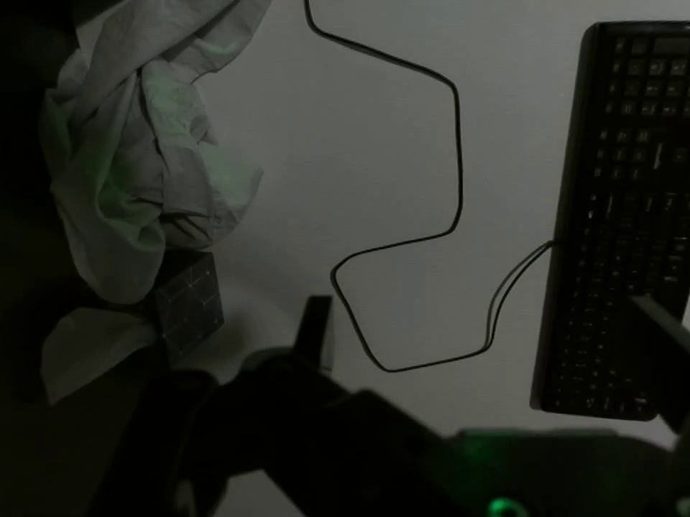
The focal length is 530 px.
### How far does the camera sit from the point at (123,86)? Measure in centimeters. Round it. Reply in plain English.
The point at (123,86) sits 56 centimetres from the camera.

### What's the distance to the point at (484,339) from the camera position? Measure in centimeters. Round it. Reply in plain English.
The photo places the point at (484,339) at a depth of 68 centimetres.

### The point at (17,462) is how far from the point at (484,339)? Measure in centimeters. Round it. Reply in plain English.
The segment joining the point at (484,339) and the point at (17,462) has a length of 58 centimetres.

